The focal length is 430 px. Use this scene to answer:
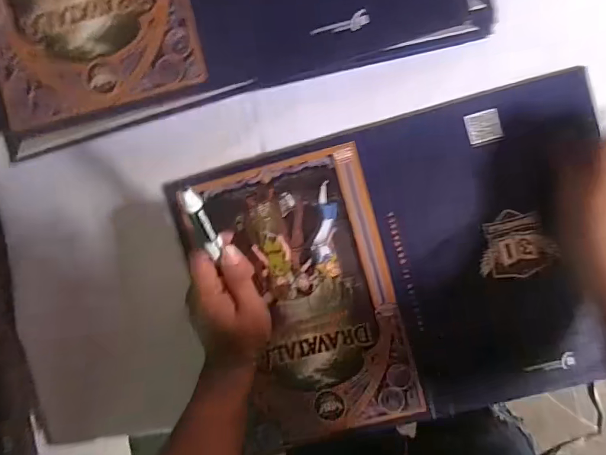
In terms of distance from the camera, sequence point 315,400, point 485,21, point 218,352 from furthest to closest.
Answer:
point 315,400, point 218,352, point 485,21

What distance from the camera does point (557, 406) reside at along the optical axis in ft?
3.632

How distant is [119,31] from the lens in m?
0.396

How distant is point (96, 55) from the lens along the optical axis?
401mm

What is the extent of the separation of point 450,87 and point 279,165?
0.220m

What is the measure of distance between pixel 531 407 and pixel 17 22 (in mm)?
1309

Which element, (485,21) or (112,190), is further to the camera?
(112,190)

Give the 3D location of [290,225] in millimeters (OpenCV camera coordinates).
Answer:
(-10, -4, 446)

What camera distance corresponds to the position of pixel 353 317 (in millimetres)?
448

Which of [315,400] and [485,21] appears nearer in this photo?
[485,21]

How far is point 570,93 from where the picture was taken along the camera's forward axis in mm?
382

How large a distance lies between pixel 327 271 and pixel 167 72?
244mm

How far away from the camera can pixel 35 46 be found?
1.349 ft

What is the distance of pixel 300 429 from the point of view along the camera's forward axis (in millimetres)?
469

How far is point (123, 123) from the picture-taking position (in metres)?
0.422

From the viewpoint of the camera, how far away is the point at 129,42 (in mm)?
396

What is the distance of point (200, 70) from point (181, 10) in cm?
5.5

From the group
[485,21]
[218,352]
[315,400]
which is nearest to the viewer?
[485,21]

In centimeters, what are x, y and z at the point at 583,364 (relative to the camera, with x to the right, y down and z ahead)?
(26.6, 12.7, 39.5)

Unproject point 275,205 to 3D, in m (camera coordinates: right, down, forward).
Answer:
(-0.025, -0.024, 0.446)

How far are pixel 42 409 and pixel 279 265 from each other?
0.294 m

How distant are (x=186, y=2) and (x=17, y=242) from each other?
0.307 metres

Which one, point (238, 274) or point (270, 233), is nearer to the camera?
point (238, 274)
